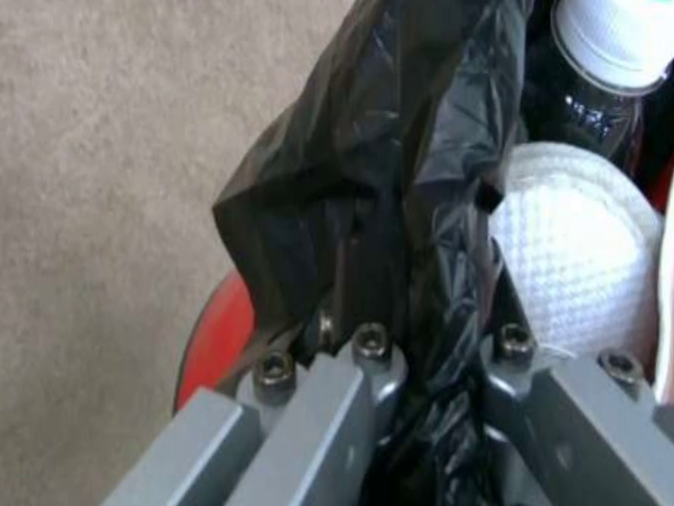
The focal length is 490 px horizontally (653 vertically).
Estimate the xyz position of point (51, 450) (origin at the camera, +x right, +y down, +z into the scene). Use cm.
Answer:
(-23.7, 12.3, 42.6)

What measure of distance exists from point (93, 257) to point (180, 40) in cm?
22.3

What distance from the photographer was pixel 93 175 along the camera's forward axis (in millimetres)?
493

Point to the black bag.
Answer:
(406, 166)

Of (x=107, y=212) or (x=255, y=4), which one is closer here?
(x=107, y=212)

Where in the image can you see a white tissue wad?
[577, 244]

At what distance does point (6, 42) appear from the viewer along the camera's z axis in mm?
477

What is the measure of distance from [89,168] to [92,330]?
121 millimetres

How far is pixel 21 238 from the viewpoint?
0.448 metres

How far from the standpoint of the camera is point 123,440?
1.499ft

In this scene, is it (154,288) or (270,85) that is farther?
(270,85)

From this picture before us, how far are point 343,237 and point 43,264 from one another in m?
0.435

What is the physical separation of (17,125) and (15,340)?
0.494 feet

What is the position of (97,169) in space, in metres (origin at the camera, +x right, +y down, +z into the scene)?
(-0.237, -0.062, 0.497)

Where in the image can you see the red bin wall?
(214, 335)

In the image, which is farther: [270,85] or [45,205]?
[270,85]

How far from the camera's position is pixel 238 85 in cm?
61.2

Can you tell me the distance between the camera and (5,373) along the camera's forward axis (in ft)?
1.380

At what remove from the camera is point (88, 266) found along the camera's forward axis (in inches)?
18.61

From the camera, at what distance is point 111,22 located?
54.0 centimetres
